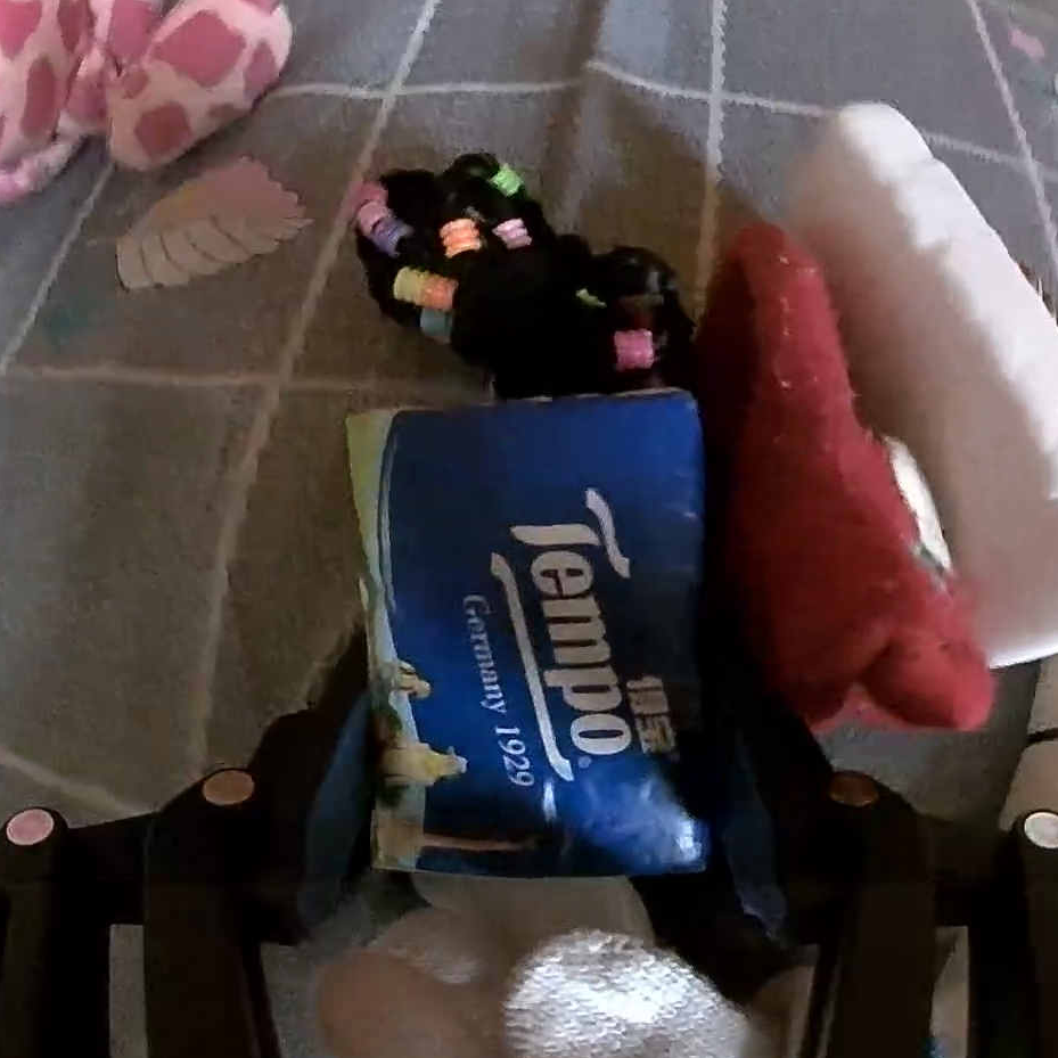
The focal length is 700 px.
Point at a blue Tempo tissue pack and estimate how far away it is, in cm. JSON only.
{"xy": [530, 536], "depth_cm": 9.4}
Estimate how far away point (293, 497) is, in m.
0.146
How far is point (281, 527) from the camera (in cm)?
14.4
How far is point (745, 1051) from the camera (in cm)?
6.7
